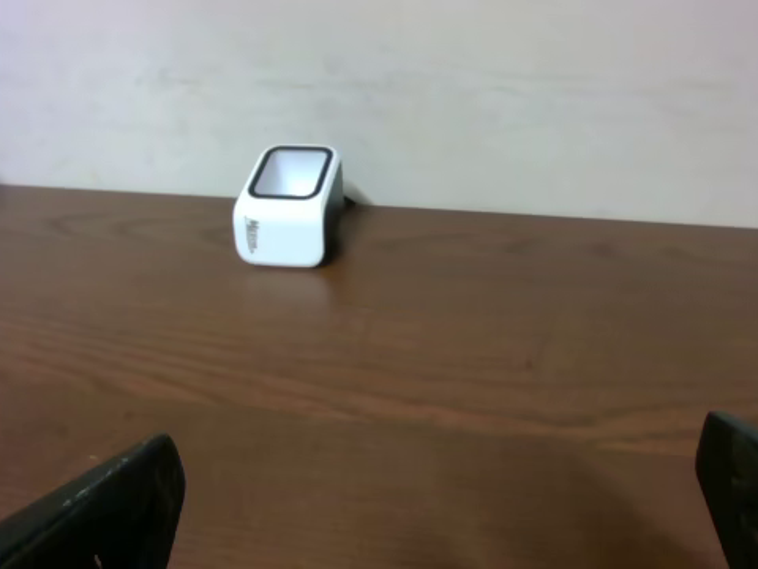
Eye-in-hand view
[request] Tell me if the scanner box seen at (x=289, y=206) is further right than the fingers. Reply YES or NO.
[reply] NO
[request] Project the fingertip-to-scanner box vector onto the approach axis: how long is it? Tell me briefly.
[reply] Approximately 384 millimeters.
